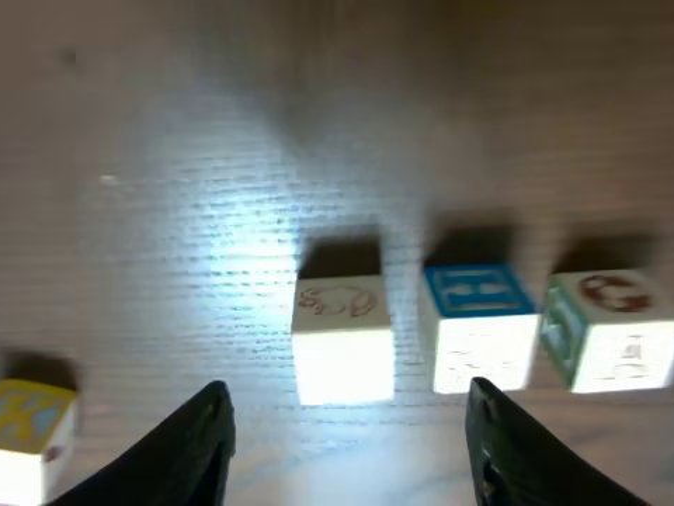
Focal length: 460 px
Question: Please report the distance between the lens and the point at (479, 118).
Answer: About 13.7 centimeters.

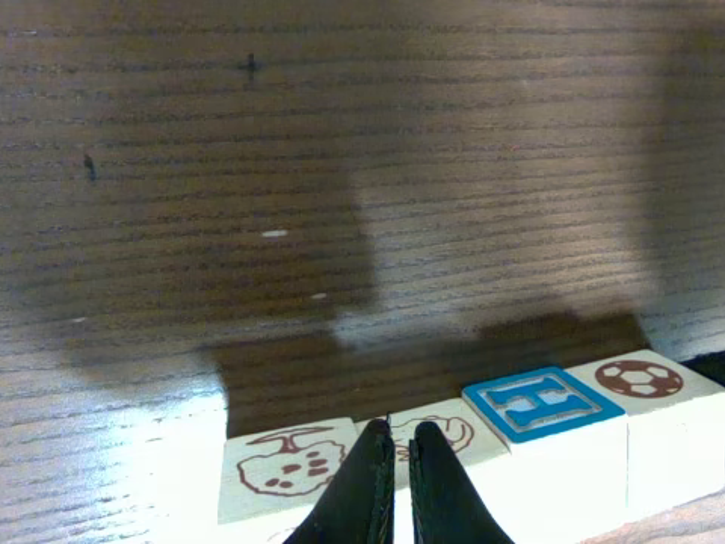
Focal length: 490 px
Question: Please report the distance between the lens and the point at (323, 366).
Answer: About 12.1 centimeters.

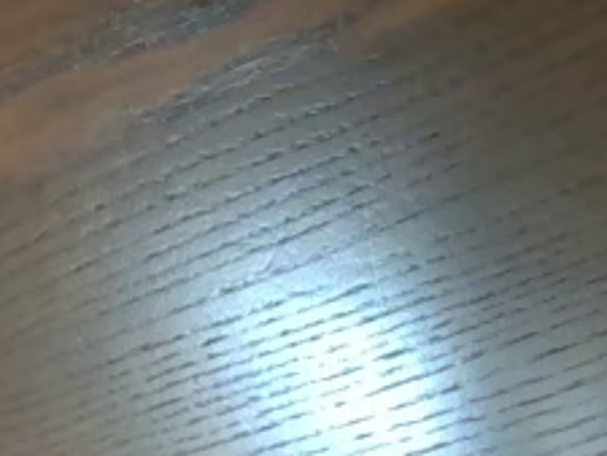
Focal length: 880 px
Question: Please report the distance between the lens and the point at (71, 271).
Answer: About 19.5 centimeters.

